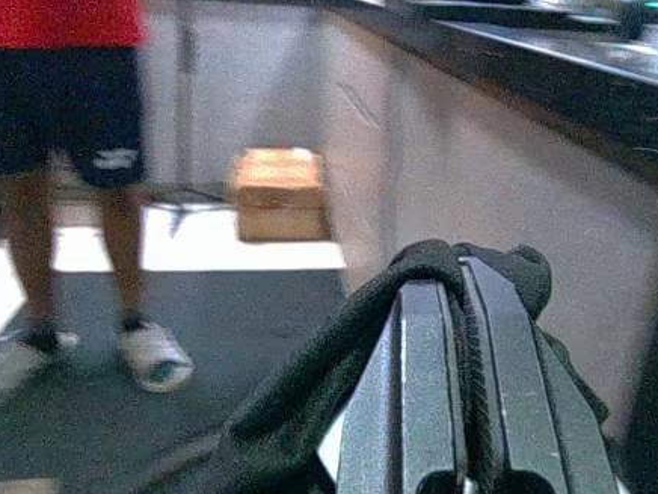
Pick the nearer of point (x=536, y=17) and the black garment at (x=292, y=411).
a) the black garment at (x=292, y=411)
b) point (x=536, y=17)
a)
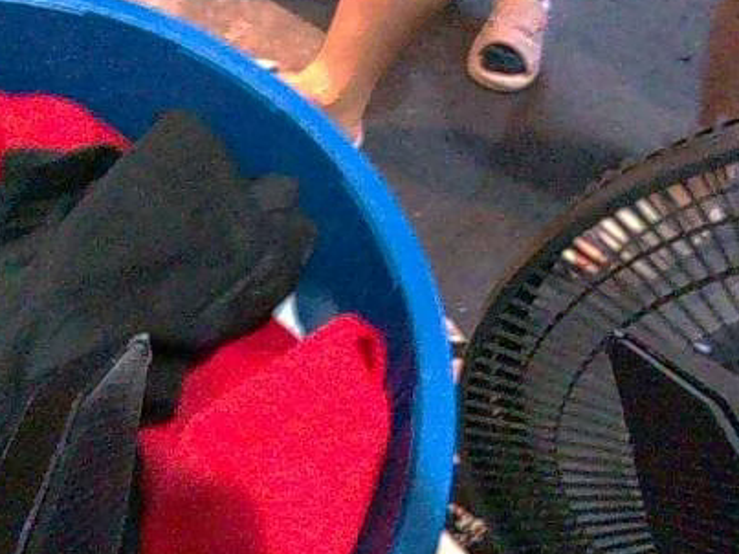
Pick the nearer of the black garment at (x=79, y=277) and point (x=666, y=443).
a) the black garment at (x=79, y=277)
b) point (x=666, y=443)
b)
